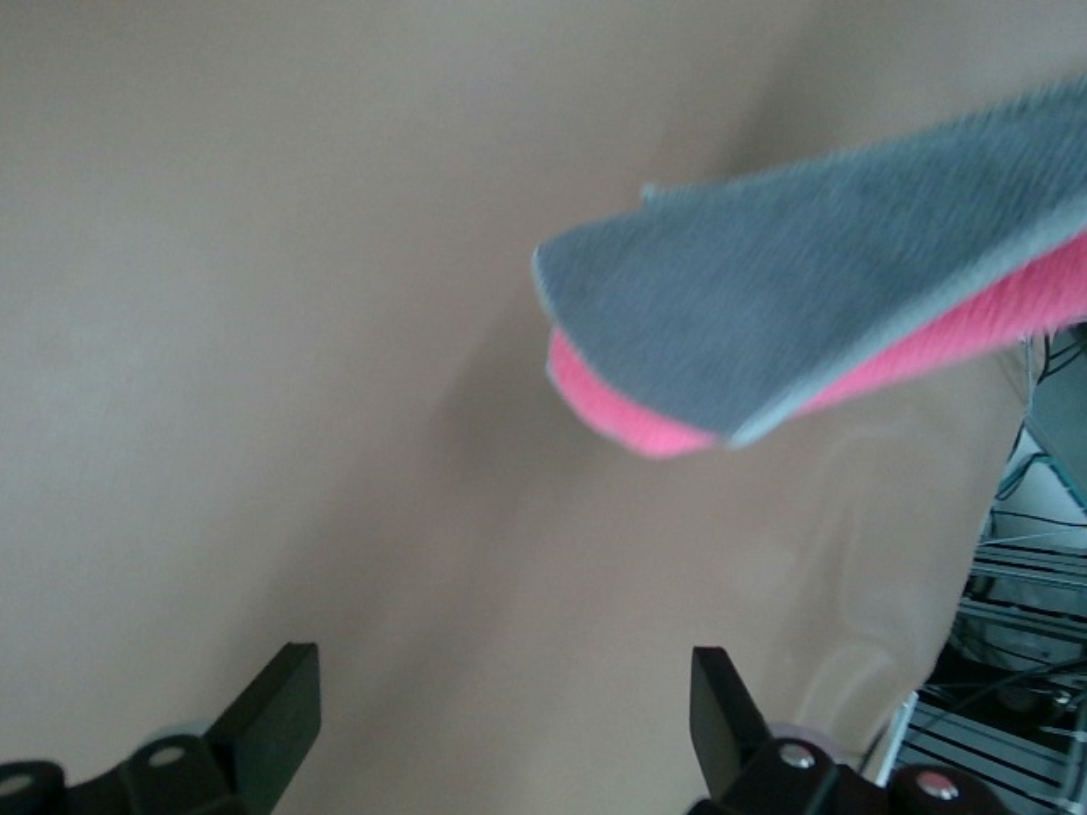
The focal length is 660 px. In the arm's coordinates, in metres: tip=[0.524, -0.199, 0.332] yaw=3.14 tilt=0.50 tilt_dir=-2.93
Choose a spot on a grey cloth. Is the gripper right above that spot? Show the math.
Grey cloth: at (722, 301)
Going straight down, the gripper lands at: (311, 511)
Gap right in the picture ≈ 0.110 m
Gap up in the picture ≈ 0.105 m
Picture right, in the arm's axes = (cos(yaw), sin(yaw)) = (cos(3.14), sin(3.14)) = (-1.000, 0.002)
Picture up, in the arm's axes = (-sin(yaw), cos(yaw)) = (-0.002, -1.000)
Move = gap right × picture right + gap up × picture up = 0.110 × (-1.000, 0.002) + 0.105 × (-0.002, -1.000) = (-0.110, -0.105) m
New position = tip + move = (0.524, -0.199) + (-0.110, -0.105) = (0.414, -0.304) m
Length of the move = √((-0.110)² + (-0.105)²) = 0.152 m
Lined up (within 0.02 m)? 0.152 ≥ 0.02, so no
